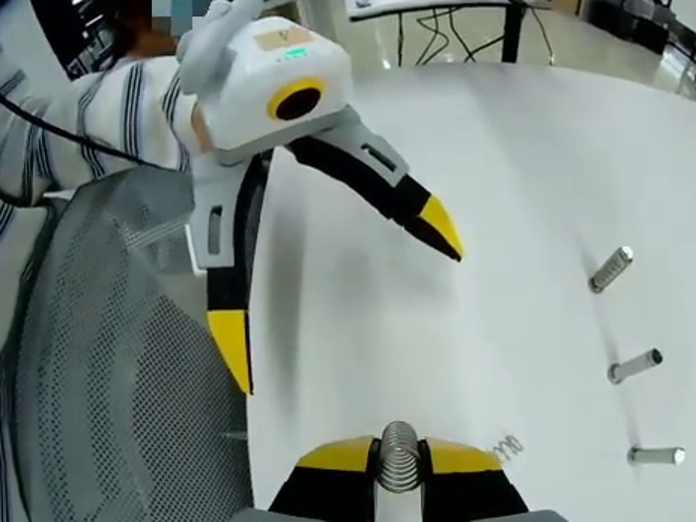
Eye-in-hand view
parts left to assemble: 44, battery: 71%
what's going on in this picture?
a gripper at the bottom edge holds a metal coil over a white table, with another white gripper with yellow tips at the upper left and a few small metal parts standing on the right.

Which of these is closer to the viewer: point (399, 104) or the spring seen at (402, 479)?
the spring seen at (402, 479)

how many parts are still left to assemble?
there are 44 parts left to assemble.

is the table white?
yes, it is

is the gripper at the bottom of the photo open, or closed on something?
closed on a coil

